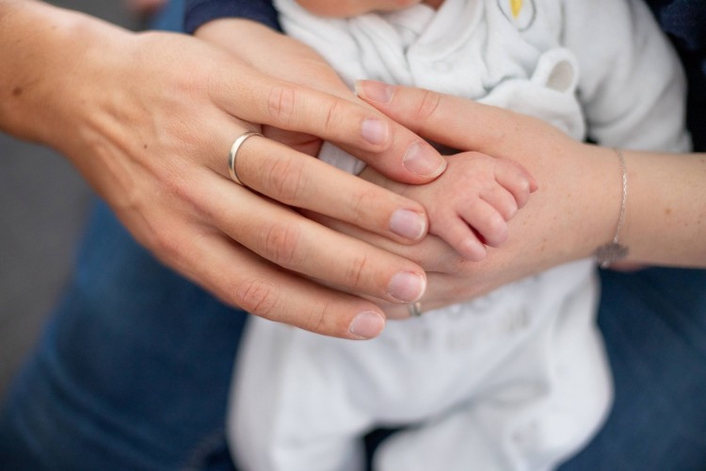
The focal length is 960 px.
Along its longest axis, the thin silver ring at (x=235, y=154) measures 20 mm.
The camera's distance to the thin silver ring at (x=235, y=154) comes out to 377 mm.
